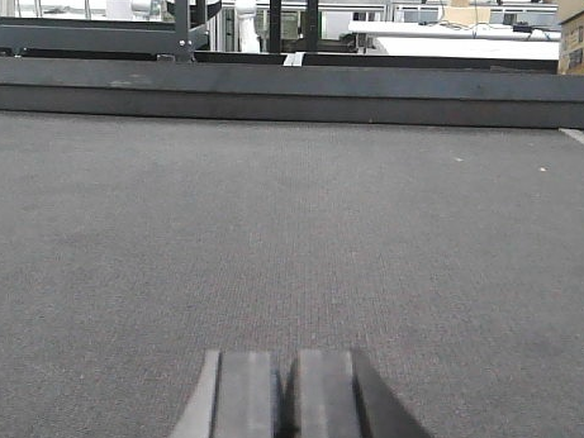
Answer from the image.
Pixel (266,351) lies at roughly 384 mm from the camera.
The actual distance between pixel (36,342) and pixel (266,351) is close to 142 mm.
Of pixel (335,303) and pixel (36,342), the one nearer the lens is pixel (36,342).
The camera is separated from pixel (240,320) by 414 mm.
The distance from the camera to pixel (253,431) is 90 mm.
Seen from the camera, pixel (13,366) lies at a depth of 359 mm.
